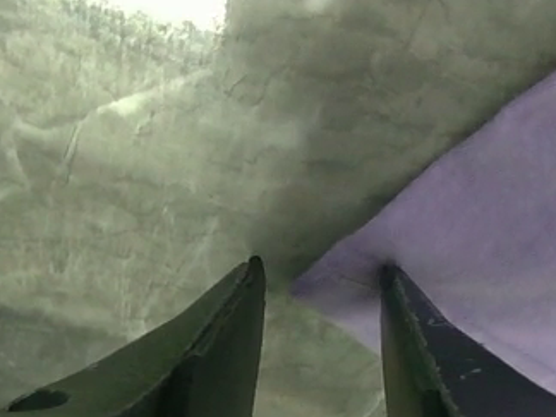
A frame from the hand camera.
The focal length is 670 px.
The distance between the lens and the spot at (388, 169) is 5.3 in.
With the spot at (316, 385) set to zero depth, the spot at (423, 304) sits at -2.3 in.
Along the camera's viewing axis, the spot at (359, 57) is 4.9 in out.
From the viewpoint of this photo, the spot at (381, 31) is 4.7 in away.
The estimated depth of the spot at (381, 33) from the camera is 4.7 in.
